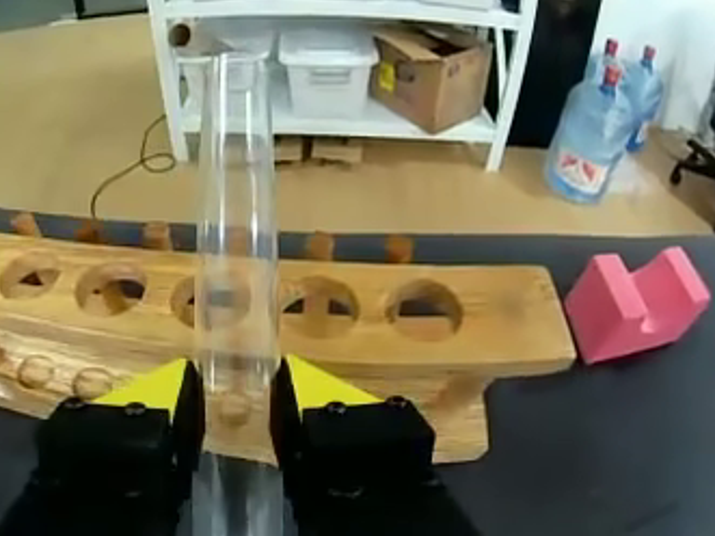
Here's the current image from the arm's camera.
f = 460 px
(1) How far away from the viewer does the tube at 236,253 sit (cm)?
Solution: 10.2 centimetres
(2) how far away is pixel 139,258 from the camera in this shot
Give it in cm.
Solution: 12.7 centimetres
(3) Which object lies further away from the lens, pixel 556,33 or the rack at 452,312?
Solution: Pixel 556,33
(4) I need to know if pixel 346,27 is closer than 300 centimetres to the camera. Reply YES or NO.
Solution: YES
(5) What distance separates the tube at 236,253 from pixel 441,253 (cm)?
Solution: 17.7 centimetres
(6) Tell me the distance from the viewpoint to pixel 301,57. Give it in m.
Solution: 1.264 metres
